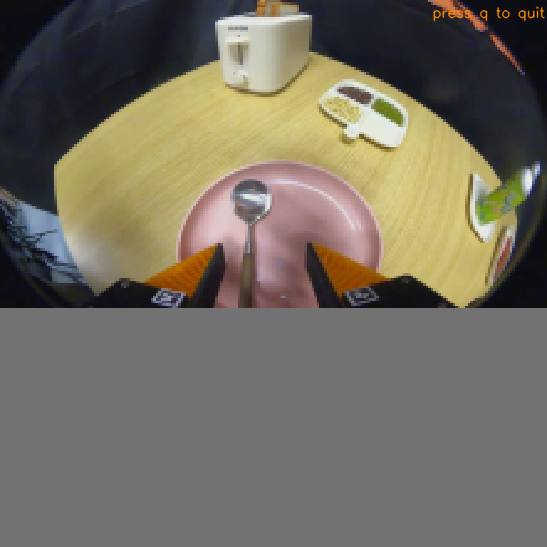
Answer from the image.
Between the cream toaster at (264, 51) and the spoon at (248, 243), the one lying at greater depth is the cream toaster.
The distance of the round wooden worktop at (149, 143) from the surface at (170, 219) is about 16.4 centimetres.
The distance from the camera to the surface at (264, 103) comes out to 34.1 centimetres.
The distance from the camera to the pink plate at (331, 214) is 19.7 centimetres.
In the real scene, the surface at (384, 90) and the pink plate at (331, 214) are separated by 39.3 centimetres, point to point.
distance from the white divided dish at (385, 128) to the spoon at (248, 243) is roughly 29.2 centimetres
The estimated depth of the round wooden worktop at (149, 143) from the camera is 28.0 centimetres.
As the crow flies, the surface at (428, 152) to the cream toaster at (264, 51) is 34.9 centimetres.
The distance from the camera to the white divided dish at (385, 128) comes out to 29.2 centimetres.
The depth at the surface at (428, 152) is 27.4 centimetres.
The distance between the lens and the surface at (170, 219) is 19.9 centimetres.
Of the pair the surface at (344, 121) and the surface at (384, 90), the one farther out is the surface at (384, 90).
